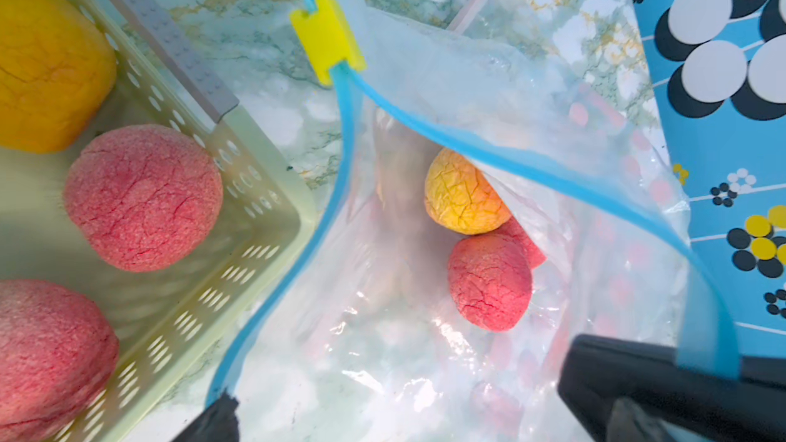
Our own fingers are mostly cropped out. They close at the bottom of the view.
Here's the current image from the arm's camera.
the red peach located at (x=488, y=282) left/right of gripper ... right
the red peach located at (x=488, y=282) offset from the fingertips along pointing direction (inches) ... 6.4
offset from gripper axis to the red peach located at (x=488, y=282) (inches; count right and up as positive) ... 1.9, -3.7
